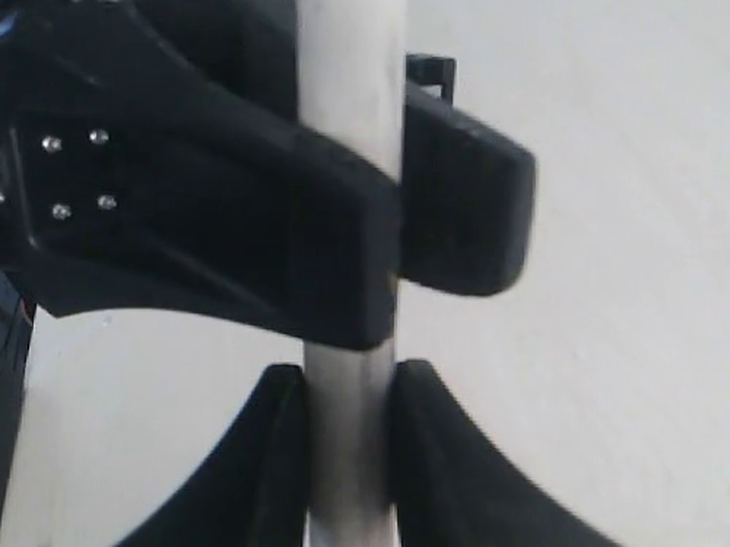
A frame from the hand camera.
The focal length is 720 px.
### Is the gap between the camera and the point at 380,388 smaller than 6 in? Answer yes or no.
Yes

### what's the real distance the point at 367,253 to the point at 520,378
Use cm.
27 cm

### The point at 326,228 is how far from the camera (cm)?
10 cm

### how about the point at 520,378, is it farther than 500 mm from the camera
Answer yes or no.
No

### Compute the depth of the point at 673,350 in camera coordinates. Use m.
0.33 m

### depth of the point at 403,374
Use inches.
4 in

